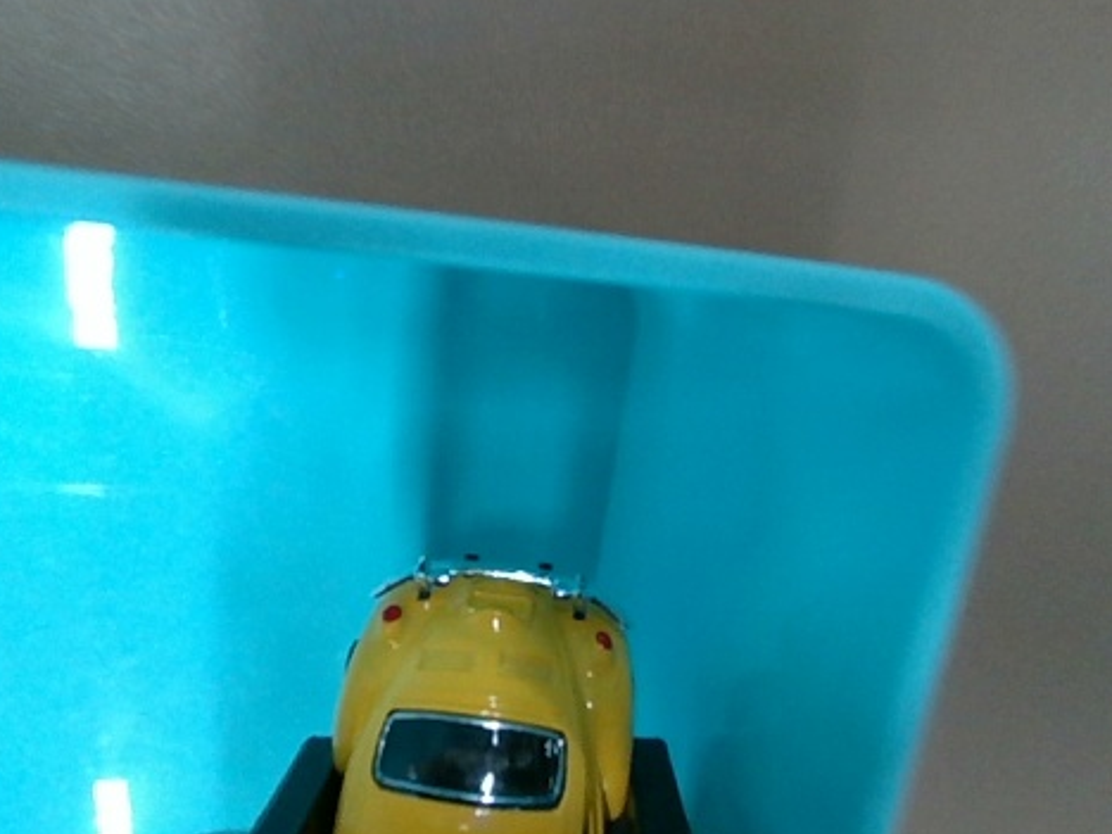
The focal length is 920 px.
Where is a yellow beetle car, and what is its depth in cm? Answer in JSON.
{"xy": [476, 787], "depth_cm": 11.8}
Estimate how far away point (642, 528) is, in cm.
18.8
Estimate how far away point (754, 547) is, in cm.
17.6
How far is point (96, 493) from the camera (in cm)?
17.0
